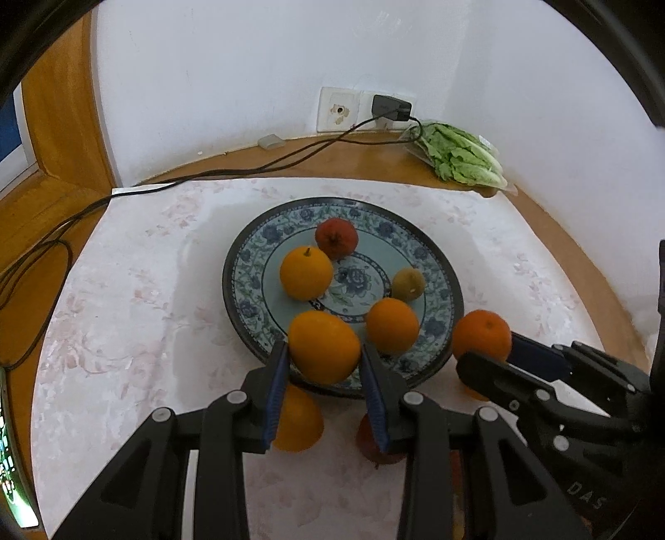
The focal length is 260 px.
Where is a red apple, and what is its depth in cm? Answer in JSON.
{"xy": [336, 239], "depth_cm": 17.8}
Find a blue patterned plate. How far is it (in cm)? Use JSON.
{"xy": [440, 270], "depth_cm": 19.5}
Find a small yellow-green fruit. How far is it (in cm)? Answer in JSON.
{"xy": [409, 283], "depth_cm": 16.8}
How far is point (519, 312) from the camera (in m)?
0.20
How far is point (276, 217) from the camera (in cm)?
20.4
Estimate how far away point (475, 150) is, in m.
0.34
